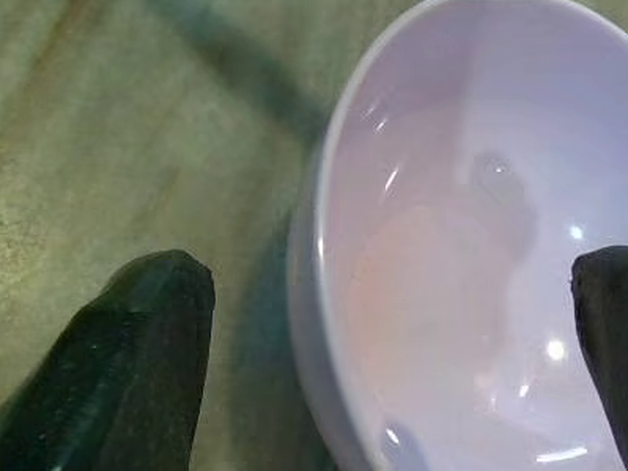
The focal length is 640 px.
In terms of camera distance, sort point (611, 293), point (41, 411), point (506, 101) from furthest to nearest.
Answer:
point (506, 101), point (611, 293), point (41, 411)

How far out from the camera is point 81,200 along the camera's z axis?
0.15 metres

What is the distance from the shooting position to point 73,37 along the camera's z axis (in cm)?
15.8

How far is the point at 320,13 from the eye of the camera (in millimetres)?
191

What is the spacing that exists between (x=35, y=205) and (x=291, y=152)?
64 millimetres

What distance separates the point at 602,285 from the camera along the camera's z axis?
0.09 metres

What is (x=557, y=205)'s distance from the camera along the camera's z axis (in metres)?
0.19

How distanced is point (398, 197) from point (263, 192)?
0.04 meters

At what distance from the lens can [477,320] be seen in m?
0.18

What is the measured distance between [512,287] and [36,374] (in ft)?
0.48

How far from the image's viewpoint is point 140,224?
0.15 meters

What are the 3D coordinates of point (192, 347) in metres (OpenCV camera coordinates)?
(-0.017, 0.016, 0.089)

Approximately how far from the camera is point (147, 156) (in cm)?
15.7

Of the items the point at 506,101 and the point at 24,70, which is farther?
the point at 506,101

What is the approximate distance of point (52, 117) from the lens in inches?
5.94

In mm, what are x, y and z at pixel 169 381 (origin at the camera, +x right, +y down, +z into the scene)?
(-17, 18, 78)

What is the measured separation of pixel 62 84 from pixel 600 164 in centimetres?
14.8

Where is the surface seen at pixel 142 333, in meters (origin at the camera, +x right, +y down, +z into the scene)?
(-0.019, 0.011, 0.072)

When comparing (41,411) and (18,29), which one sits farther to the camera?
(18,29)

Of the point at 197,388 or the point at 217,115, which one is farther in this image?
the point at 217,115

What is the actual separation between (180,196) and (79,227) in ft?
0.08

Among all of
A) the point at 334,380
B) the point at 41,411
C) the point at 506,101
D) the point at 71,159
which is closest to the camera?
the point at 41,411

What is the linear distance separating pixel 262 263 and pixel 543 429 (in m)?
0.09
